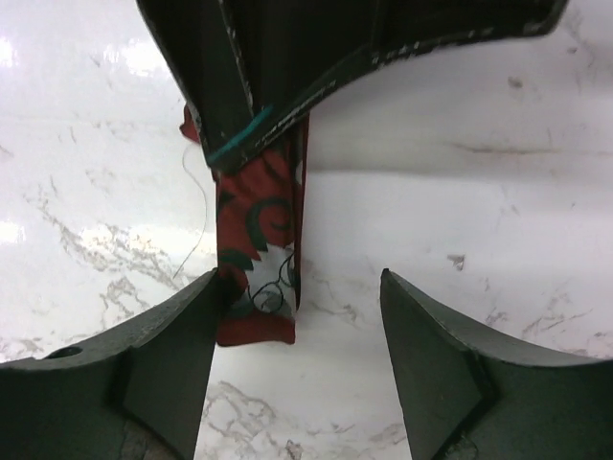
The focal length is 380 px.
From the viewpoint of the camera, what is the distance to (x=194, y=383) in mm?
113

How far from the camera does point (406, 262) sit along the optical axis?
0.18 m

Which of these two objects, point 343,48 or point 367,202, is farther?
point 367,202

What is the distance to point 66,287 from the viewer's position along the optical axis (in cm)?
18.4

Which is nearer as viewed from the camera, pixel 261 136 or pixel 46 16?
pixel 261 136

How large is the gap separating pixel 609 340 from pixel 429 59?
0.16 m

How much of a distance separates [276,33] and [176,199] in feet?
0.32

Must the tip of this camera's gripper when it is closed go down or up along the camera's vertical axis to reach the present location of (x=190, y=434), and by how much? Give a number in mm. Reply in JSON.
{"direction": "down", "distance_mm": 39}

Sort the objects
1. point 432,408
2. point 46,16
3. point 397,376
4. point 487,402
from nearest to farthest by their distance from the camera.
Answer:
point 487,402, point 432,408, point 397,376, point 46,16

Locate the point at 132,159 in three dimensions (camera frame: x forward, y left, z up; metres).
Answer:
(0.175, 0.081, 0.033)

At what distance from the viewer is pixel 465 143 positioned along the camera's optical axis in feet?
0.56

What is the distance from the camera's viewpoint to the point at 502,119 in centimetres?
17.0

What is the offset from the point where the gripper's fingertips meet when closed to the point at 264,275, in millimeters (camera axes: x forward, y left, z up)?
(3, 14, 3)

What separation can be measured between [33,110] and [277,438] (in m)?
0.20

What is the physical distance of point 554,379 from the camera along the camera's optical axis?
0.154 ft

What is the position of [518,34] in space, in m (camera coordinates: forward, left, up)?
(0.078, -0.045, 0.041)

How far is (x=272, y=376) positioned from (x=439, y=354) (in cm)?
12.1

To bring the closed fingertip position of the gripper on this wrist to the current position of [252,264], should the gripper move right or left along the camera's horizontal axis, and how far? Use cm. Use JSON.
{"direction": "left", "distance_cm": 1.9}

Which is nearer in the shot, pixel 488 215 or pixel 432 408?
pixel 432 408

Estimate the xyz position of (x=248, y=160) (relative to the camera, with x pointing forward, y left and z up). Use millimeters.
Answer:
(147, 22, 28)

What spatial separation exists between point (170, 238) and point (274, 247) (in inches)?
2.41

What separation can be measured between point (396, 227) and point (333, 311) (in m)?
0.05

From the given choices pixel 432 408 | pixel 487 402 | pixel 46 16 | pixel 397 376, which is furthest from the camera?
pixel 46 16

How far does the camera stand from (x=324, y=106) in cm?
17.1

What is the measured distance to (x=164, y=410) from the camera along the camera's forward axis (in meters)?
0.09

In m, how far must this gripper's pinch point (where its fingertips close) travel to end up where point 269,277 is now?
0.01

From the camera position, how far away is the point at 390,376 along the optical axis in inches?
7.37
